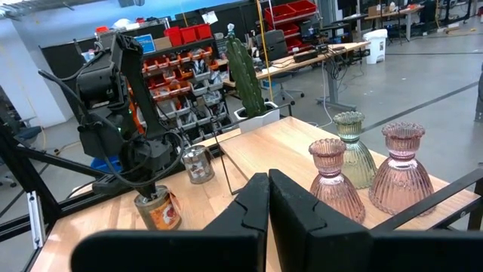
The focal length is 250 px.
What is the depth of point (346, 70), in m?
4.369
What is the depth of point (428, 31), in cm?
514.9
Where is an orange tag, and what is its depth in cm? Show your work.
Location: (164, 214)
Edge pixels: (156, 225), (178, 204)
Apparent span = √((178 − 156)² + (225 − 204)²) = 30 px
Real span ≈ 6.4 cm
Depth = focal length × real span ÷ apparent span = 250 × 6.4 ÷ 30 = 53.3 cm
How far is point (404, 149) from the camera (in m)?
0.258
